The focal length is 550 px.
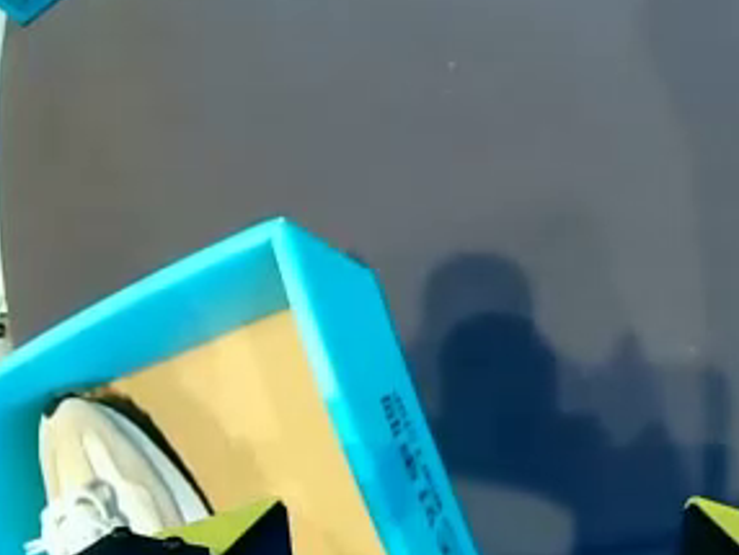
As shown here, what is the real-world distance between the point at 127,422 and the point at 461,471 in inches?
8.90

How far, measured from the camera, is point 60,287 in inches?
16.20

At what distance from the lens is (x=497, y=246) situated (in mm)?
333

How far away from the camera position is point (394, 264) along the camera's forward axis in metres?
0.347

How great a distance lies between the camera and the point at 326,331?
8.46 inches

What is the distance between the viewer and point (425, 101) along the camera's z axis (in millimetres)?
357

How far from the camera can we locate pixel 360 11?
14.90 inches

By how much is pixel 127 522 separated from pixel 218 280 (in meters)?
0.187

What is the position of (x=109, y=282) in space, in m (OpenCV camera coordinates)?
(-0.207, 0.002, 0.398)

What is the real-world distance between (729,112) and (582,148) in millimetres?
116

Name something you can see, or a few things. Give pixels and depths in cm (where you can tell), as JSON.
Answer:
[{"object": "shoe", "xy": [104, 496], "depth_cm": 29.7}, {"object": "box wall", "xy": [440, 548]}]

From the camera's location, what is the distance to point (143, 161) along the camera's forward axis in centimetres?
40.4

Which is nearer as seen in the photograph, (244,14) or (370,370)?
(370,370)

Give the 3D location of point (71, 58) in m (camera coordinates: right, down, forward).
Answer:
(-0.303, -0.210, 0.447)

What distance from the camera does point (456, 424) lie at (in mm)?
326

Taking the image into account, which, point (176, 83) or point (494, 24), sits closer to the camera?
point (494, 24)

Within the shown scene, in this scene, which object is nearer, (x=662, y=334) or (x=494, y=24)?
(x=662, y=334)

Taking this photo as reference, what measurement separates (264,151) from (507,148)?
6.64 inches
